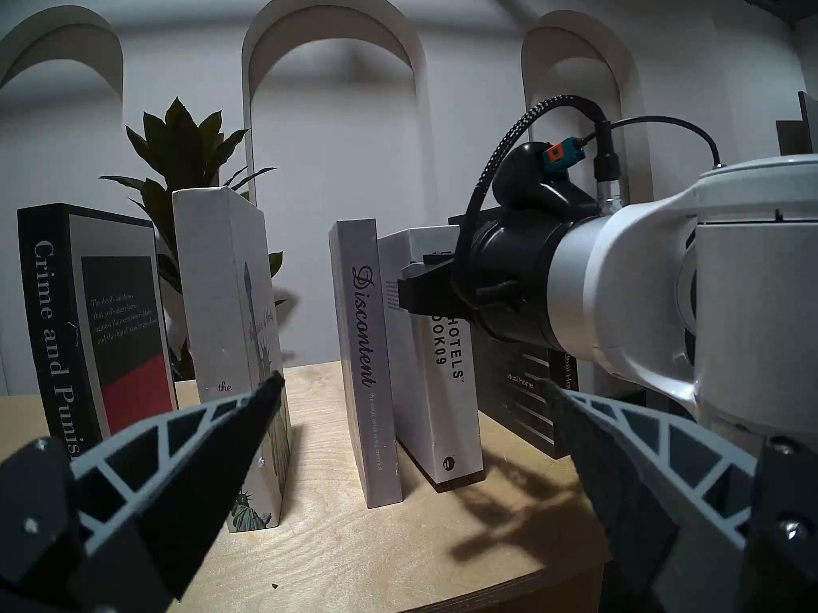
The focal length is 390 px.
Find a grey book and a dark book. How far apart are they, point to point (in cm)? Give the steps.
Grey book: pixel (351, 239), depth ≈ 29.6 cm
Dark book: pixel (94, 316), depth ≈ 27.3 cm
Difference across the image ≈ 20.9 cm
Depth difference = 29.6 − 27.3 = 2.3 cm
Total distance = √(difference across the image² + depth difference²) = √(20.9² + 2.3²) = 21.0 cm
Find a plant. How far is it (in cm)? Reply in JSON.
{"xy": [184, 150], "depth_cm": 119.0}
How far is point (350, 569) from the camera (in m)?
0.247
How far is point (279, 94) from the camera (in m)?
1.715
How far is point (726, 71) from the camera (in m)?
2.531
